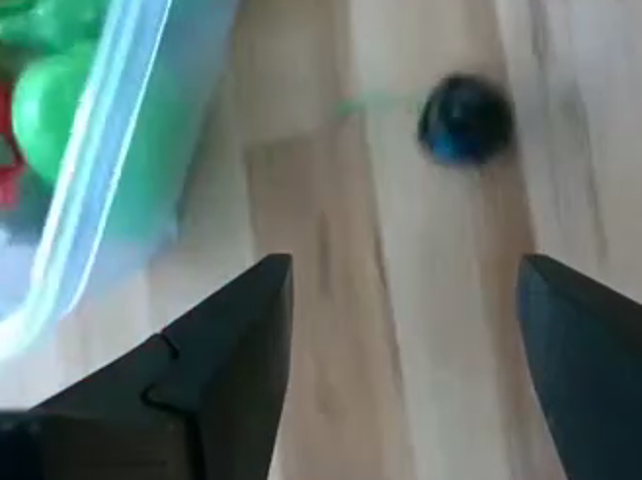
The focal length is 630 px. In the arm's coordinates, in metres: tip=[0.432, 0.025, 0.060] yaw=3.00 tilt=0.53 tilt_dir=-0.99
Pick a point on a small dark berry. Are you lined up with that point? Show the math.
Small dark berry: at (467, 120)
Spot straight below the gripper: (490, 256)
Gap right in the picture ≈ -0.004 m
Gap up in the picture ≈ 0.037 m
Picture right, in the arm's axes = (cos(yaw), sin(yaw)) = (cos(3.00), sin(3.00)) = (-0.990, 0.141)
Picture up, in the arm's axes = (-sin(yaw), cos(yaw)) = (-0.141, -0.990)
Move = gap right × picture right + gap up × picture up = -0.004 × (-0.990, 0.141) + 0.037 × (-0.141, -0.990) = (-0.001, -0.037) m
New position = tip + move = (0.432, 0.025) + (-0.001, -0.037) = (0.431, -0.012) m
Length of the move = √((-0.001)² + (-0.037)²) = 0.037 m
Lined up (within 0.02 m)? 0.037 ≥ 0.02, so no
